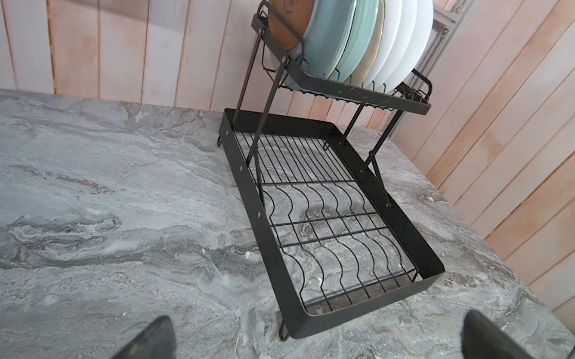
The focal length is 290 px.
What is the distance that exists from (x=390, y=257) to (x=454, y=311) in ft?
0.46

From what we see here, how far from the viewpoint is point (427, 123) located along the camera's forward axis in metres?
0.90

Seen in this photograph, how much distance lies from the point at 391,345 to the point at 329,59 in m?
0.38

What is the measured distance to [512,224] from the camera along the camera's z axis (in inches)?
27.73

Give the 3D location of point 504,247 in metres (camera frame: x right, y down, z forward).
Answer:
(0.580, 0.171, 0.724)

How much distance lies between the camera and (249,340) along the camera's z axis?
0.36 meters

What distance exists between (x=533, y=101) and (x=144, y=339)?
896mm

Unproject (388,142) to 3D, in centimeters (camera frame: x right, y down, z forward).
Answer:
(33.6, -11.2, 92.0)

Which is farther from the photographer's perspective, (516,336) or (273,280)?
(516,336)

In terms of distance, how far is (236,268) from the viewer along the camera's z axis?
0.42m

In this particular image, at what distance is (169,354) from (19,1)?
617 mm

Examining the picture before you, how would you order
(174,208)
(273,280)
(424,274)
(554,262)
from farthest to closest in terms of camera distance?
(554,262) → (424,274) → (174,208) → (273,280)

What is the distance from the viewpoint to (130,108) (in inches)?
23.38

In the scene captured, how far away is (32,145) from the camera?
0.46 m

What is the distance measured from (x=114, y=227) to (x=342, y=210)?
1.243ft

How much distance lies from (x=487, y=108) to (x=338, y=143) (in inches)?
17.57

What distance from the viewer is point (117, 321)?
0.33 m

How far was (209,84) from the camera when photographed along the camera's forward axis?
26.62 inches

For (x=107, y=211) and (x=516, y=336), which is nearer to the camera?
(x=107, y=211)

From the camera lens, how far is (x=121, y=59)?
0.58m

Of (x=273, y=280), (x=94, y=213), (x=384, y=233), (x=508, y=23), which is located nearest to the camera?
(x=273, y=280)

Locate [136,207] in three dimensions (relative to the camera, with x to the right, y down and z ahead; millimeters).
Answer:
(-211, 36, 441)

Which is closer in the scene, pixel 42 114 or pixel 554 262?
pixel 42 114
